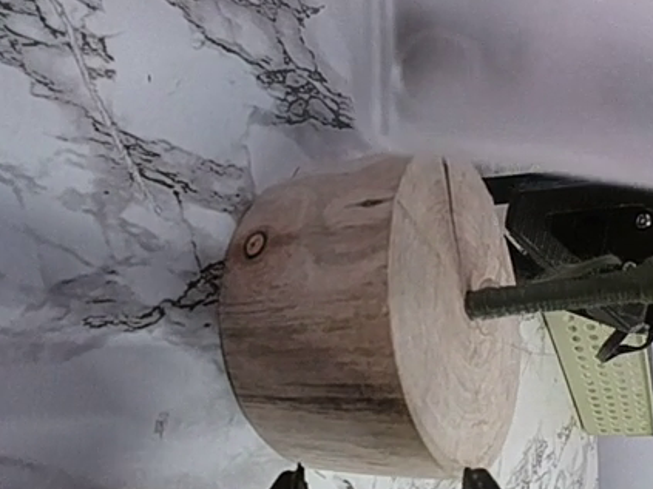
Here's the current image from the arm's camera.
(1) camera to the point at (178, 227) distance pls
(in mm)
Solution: 124 millimeters
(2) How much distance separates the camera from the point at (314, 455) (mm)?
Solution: 130 millimeters
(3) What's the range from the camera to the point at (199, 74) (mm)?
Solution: 135 millimeters
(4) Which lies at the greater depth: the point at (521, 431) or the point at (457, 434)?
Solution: the point at (521, 431)
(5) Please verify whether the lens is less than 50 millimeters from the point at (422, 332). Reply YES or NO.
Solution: NO
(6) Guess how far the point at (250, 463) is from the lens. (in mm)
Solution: 129 millimeters
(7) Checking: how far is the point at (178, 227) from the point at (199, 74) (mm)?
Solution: 44 millimeters
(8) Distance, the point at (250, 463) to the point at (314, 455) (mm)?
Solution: 17 millimeters
